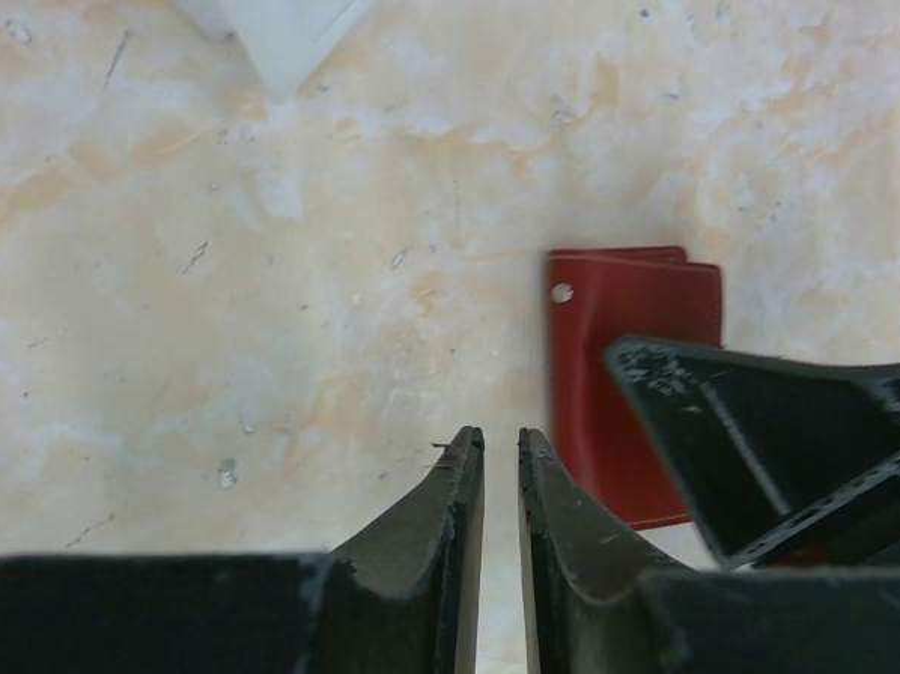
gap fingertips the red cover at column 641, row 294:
12 cm
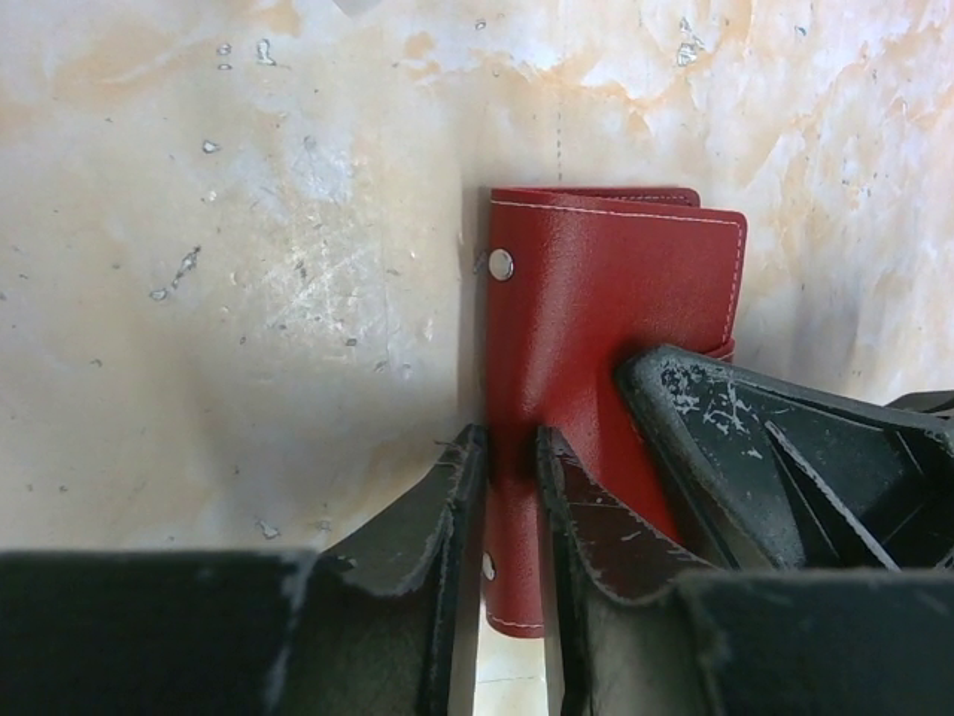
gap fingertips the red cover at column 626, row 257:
5 cm
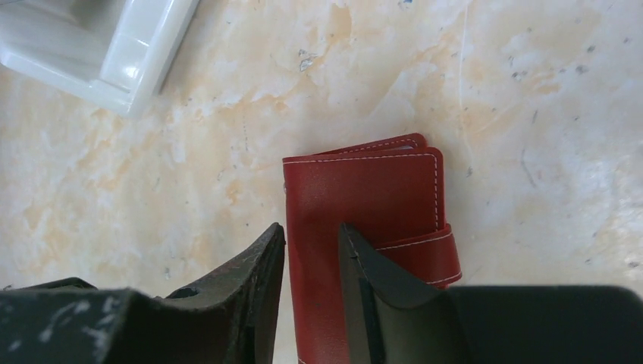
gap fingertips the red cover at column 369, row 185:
3 cm
